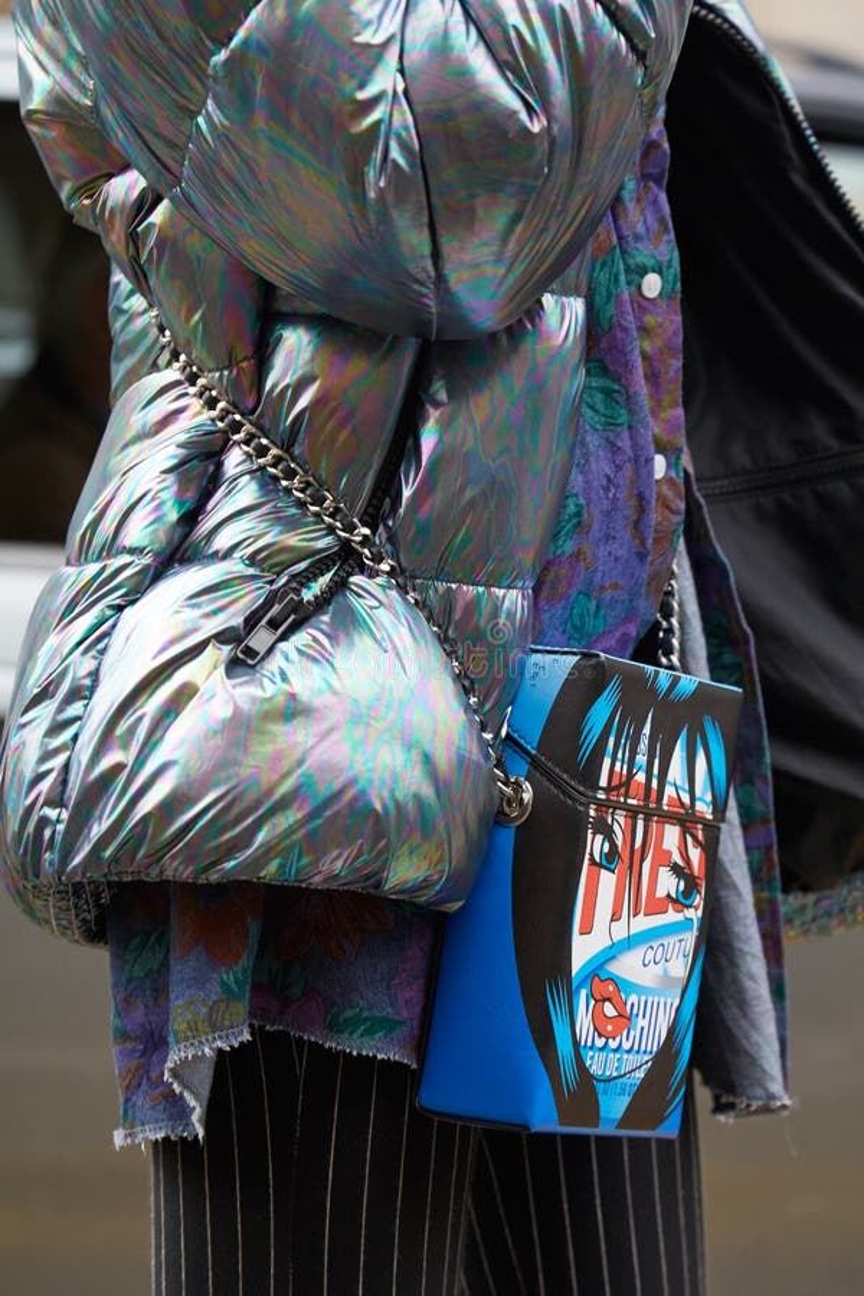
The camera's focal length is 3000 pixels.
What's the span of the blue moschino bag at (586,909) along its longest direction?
0.24 m
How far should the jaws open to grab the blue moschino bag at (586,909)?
0.12 m
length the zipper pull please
0.04 m
